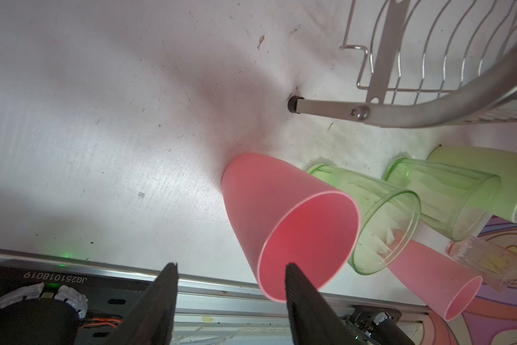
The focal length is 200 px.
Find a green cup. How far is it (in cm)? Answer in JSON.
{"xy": [456, 192], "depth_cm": 22.5}
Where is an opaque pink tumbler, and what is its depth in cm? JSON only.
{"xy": [446, 285], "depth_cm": 28.8}
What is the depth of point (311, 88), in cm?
20.9
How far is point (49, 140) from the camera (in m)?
0.15
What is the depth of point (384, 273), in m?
0.41
